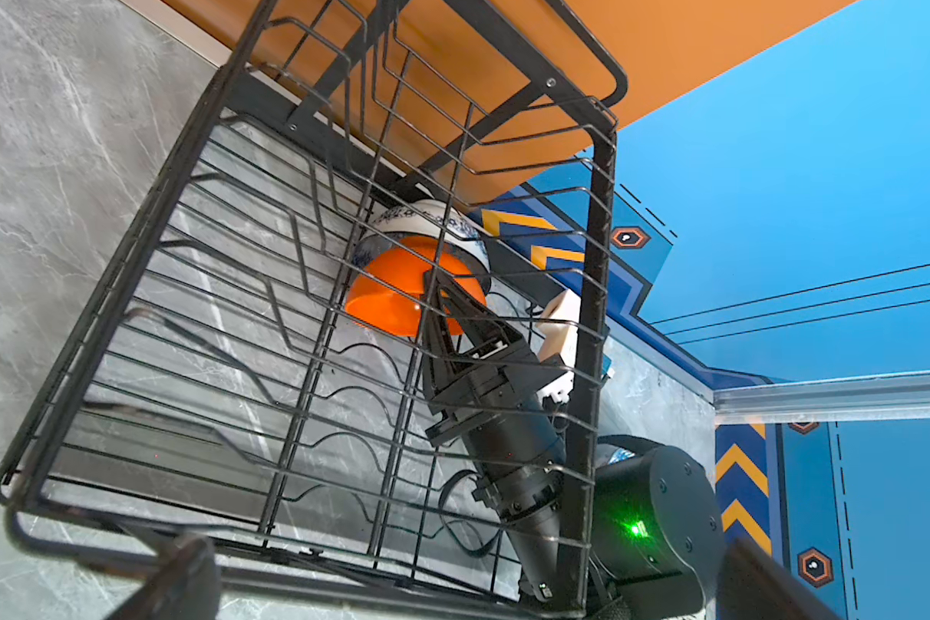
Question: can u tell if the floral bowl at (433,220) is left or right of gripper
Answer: The answer is left.

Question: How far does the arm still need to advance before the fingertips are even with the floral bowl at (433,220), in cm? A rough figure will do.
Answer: 32 cm forward.

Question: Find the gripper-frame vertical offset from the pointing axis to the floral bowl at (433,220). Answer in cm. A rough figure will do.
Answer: It's 6 cm down in the gripper's frame.

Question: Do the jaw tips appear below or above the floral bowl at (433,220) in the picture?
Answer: The jaw tips appear below the floral bowl at (433,220) in the picture.

